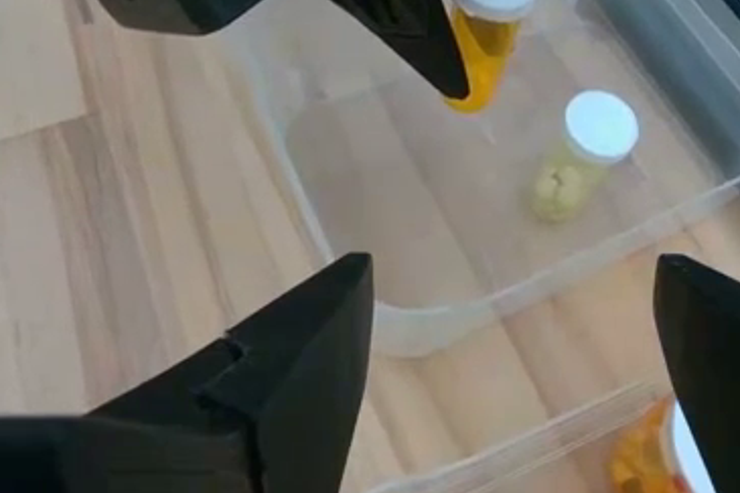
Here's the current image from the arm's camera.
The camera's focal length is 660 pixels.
| lateral move to align with the amber medicine bottle located at (485, 27) | Left by 3 millimetres |
| hand-cam up/down offset from the gripper's centerline to the amber medicine bottle located at (485, 27) | Up by 23 millimetres |
| fingers to the amber medicine bottle located at (485, 27) forward along the approach axis | 118 millimetres |
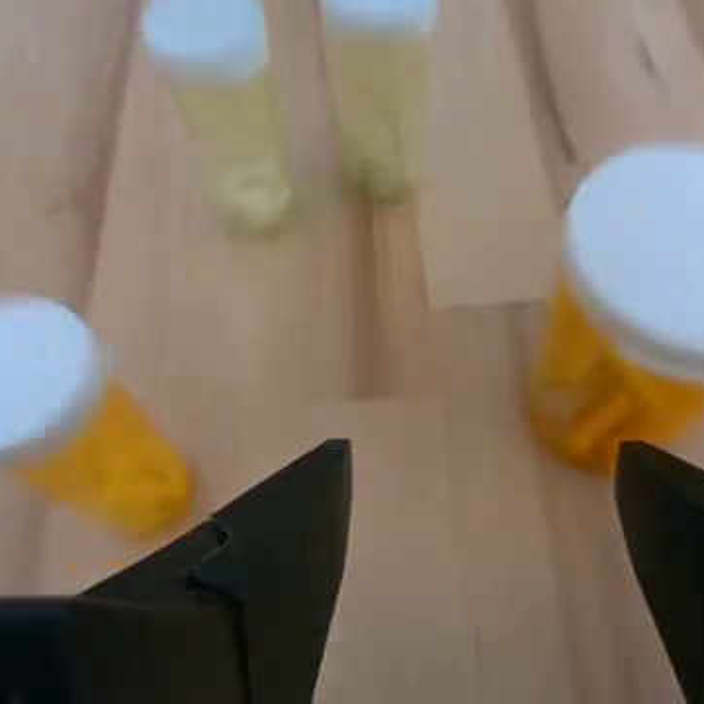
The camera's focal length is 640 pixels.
| lateral move to align with the small bottle located at (36, 415) | Left by 68 millimetres |
| hand-cam up/down offset from the gripper's centerline to the small bottle located at (36, 415) | Up by 16 millimetres |
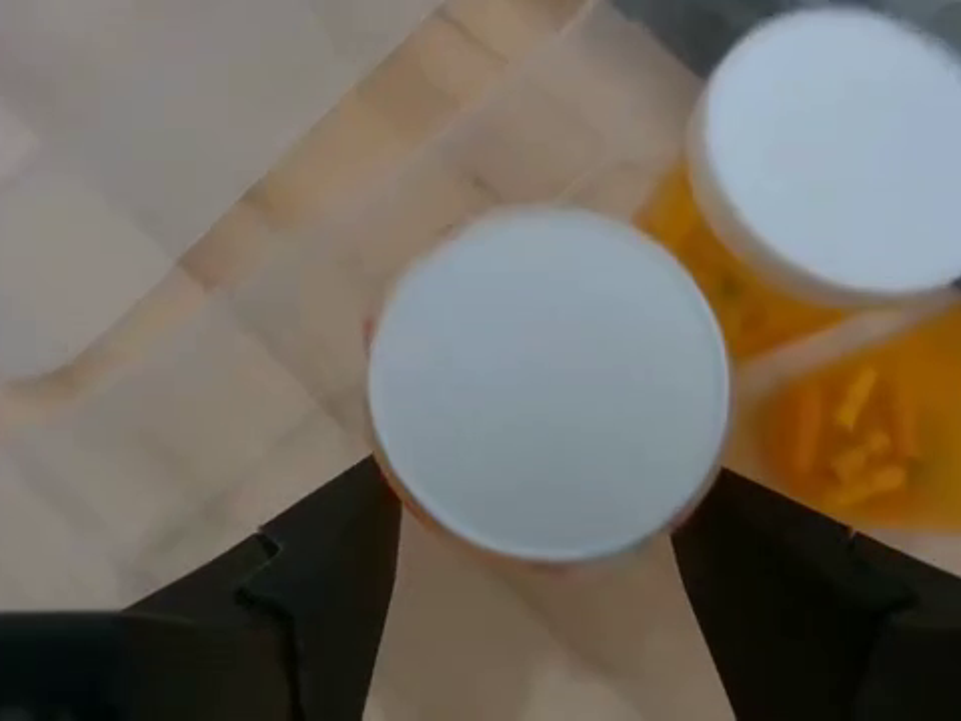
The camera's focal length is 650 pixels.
| hand-cam up/down offset from the gripper's centerline to the white-capped bottle located at (549, 381) | Up by 30 millimetres |
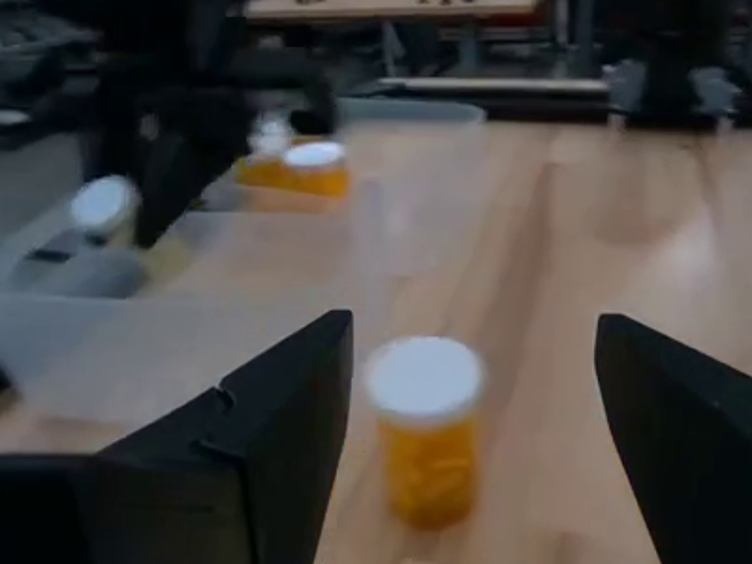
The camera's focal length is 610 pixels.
| hand-cam up/down offset from the gripper's centerline to the amber bottle located at (427, 429) | Down by 82 millimetres |
